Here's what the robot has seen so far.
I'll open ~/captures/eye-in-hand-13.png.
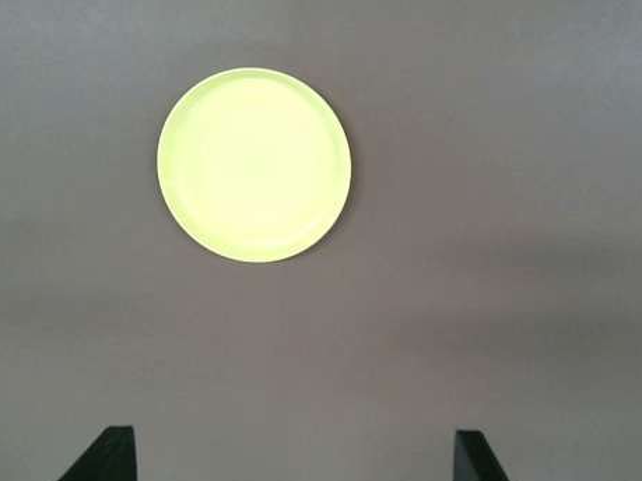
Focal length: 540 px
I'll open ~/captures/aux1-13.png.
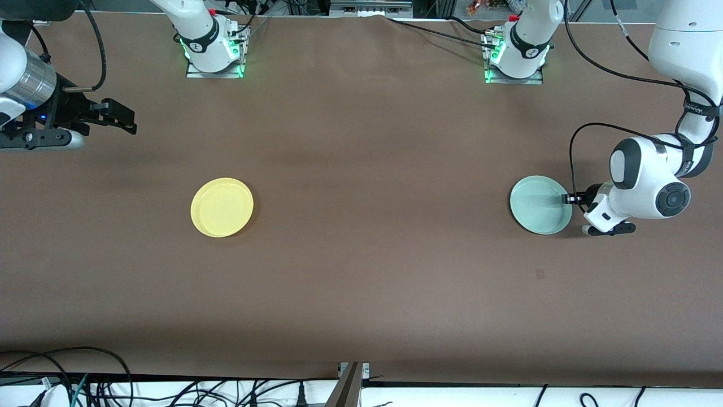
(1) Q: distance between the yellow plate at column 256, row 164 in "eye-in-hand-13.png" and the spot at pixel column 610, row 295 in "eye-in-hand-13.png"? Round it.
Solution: Approximately 39 centimeters.
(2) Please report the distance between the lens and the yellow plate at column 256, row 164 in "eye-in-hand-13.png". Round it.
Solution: Approximately 53 centimeters.
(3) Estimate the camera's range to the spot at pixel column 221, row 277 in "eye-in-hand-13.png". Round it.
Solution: Approximately 57 centimeters.
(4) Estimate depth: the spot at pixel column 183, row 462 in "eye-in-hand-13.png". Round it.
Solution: Approximately 62 centimeters.
